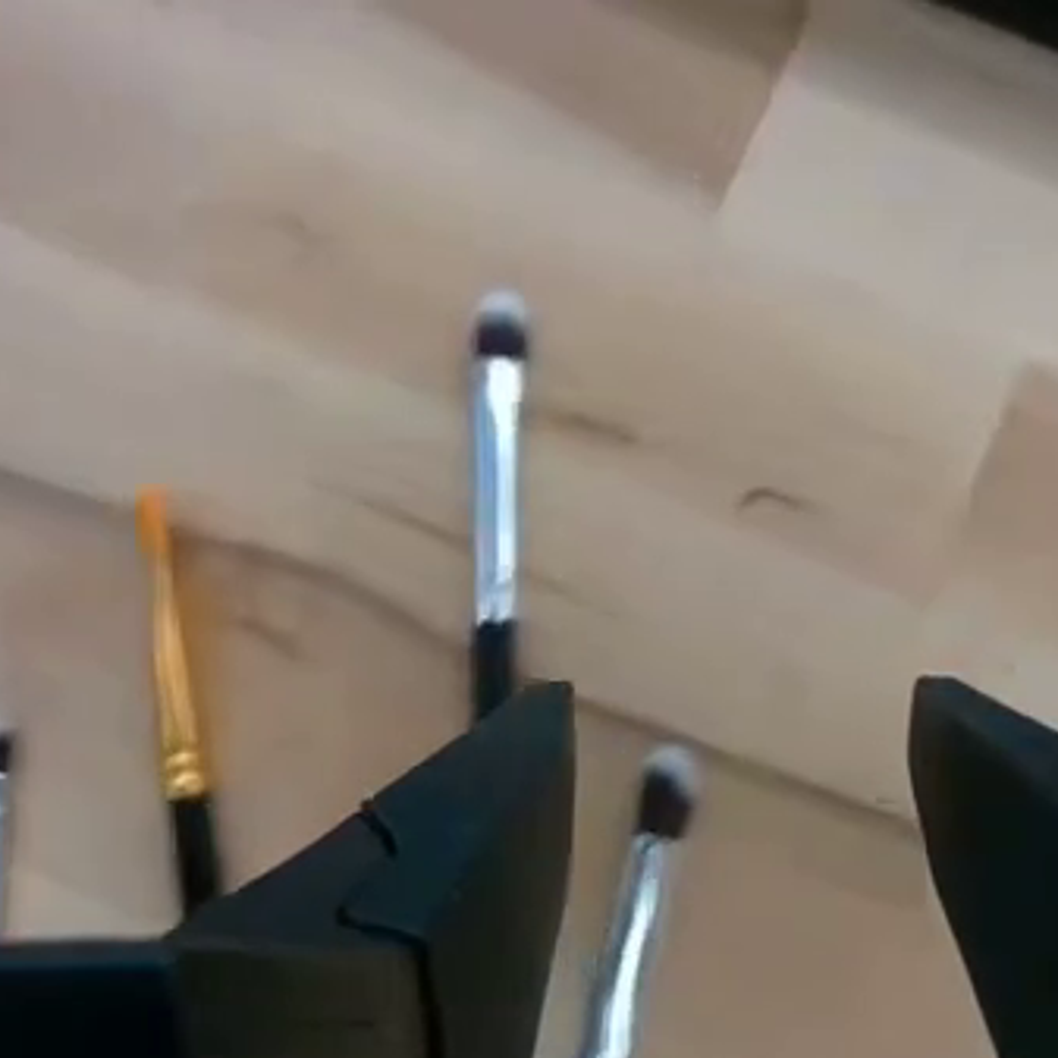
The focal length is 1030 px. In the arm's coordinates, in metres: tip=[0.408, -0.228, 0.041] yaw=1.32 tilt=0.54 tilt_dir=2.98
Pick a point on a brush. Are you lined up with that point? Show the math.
Brush: at (670, 783)
Going straight down, the gripper lands at: (755, 731)
Gap right in the picture ~ -0.013 m
Gap up in the picture ~ -0.007 m
Picture right, in the arm's axes = (cos(yaw), sin(yaw)) = (cos(1.32), sin(1.32)) = (0.248, 0.969)
Picture up, in the arm's axes = (-sin(yaw), cos(yaw)) = (-0.969, 0.248)
Move = gap right * picture right + gap up * picture up = -0.013 * (0.248, 0.969) + (-0.007) * (-0.969, 0.248) = (0.004, -0.014) m
Target = tip + move = (0.408, -0.228) + (0.004, -0.014) = (0.412, -0.242) m
Distance to move = sqrt(0.004**2 + (-0.014)**2) = 0.015 m
Lined up (within 0.02 m)? 0.015 < 0.02, so yes
